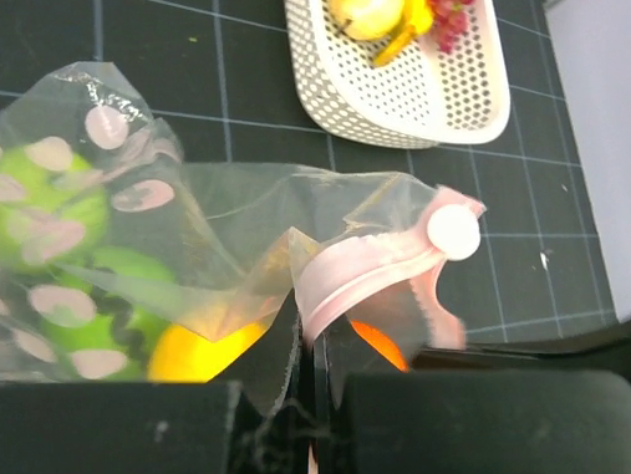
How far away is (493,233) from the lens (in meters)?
0.59

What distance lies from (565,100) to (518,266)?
32.2cm

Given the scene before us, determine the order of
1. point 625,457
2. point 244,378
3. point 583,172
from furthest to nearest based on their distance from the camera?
point 583,172 → point 244,378 → point 625,457

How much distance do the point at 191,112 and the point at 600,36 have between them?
0.68 metres

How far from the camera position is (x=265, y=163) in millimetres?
447

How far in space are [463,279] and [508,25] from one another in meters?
0.41

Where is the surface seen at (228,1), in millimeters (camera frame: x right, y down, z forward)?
(-84, -227, 475)

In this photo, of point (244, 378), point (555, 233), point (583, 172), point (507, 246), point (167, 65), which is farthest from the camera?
point (583, 172)

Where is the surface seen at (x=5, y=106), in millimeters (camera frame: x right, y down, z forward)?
(-223, -94, 354)

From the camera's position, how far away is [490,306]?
557 millimetres

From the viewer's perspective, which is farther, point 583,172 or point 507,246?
point 583,172

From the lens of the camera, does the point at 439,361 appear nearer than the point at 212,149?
Yes

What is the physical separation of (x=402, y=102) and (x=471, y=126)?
0.265 ft

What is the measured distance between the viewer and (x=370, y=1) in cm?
48.0

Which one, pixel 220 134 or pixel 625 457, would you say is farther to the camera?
pixel 220 134

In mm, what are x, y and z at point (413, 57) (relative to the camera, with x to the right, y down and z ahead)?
(117, -213, 583)

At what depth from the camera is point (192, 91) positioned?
0.43m

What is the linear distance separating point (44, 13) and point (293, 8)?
20.4 centimetres

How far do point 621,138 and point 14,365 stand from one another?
2.670 ft

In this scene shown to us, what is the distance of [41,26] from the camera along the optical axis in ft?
1.25

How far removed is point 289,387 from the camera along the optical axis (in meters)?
0.08

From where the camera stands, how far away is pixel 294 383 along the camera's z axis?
0.277ft

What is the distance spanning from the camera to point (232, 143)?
0.44 meters
